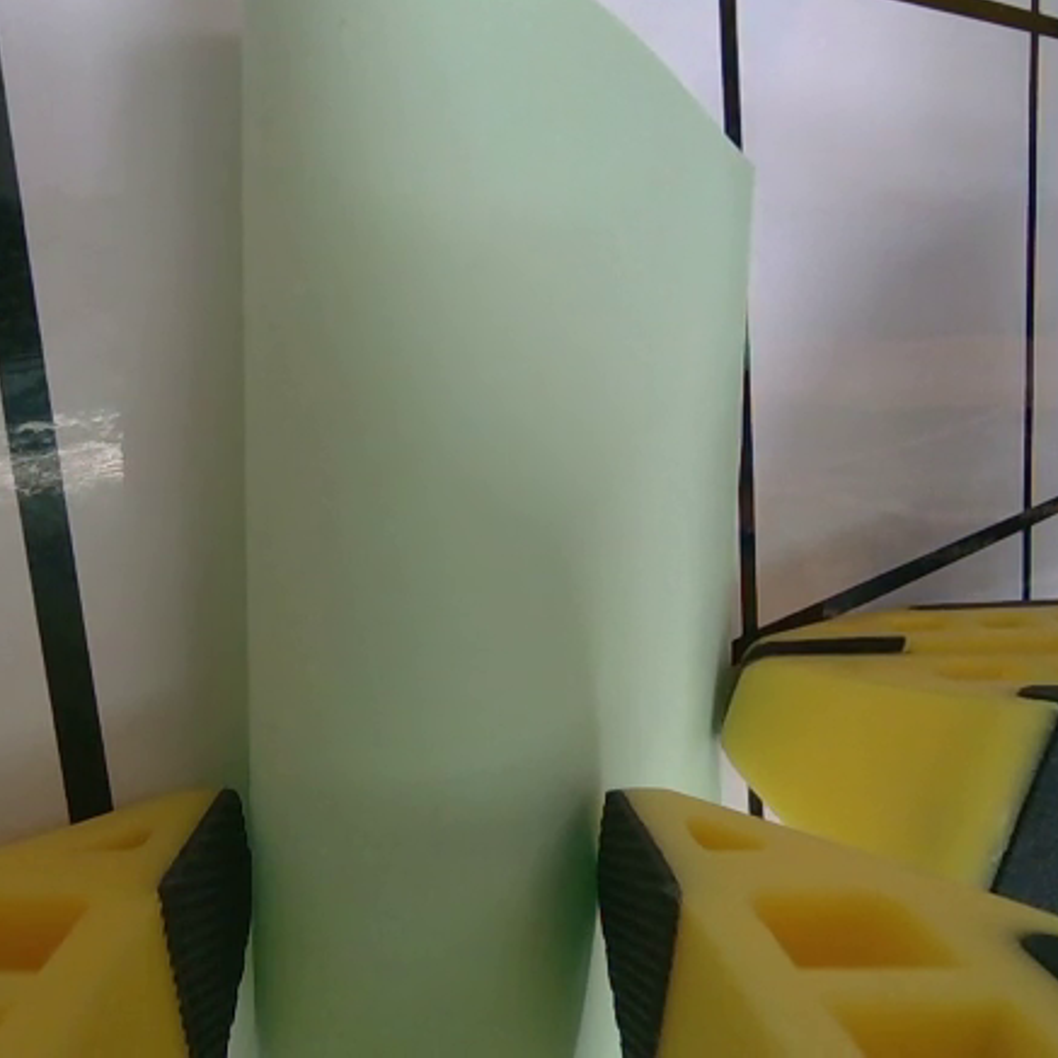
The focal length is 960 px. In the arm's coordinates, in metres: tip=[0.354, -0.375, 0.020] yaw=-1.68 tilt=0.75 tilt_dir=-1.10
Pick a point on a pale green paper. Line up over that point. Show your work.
Pale green paper: pixel (499, 211)
Spot straight below the gripper: (421, 831)
Error right in the picture ≈ 0.000 m
Error up in the picture ≈ 0.057 m
Picture right, in the arm's axes = (cos(yaw), sin(yaw)) = (cos(-1.68), sin(-1.68)) = (-0.109, -0.994)
Picture up, in the arm's axes = (-sin(yaw), cos(yaw)) = (0.994, -0.109)
Move = error right × picture right + error up × picture up = 0.000 × (-0.109, -0.994) + 0.057 × (0.994, -0.109) = (0.057, -0.006) m
Goal = tip + move = (0.354, -0.375) + (0.057, -0.006) = (0.411, -0.381) m
Length of the move = √(0.057² + (-0.006)²) = 0.057 m
Already lined up (within 0.02 m)? 0.057 ≥ 0.02, so no
